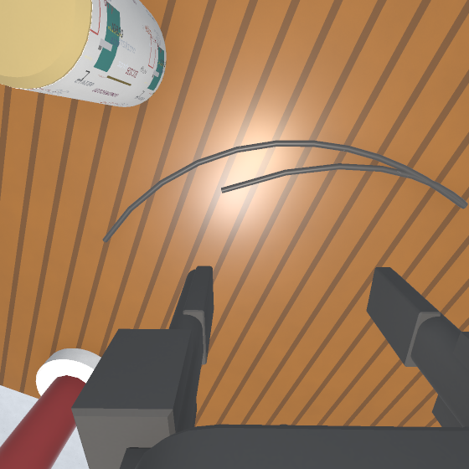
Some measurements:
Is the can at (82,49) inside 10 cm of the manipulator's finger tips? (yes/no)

no

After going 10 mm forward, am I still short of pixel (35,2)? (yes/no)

yes

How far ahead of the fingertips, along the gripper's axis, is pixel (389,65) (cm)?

12.1

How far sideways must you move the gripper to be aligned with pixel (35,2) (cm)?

10.8 left

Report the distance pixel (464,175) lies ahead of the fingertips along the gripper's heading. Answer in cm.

11.6

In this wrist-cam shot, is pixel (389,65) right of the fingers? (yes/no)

yes

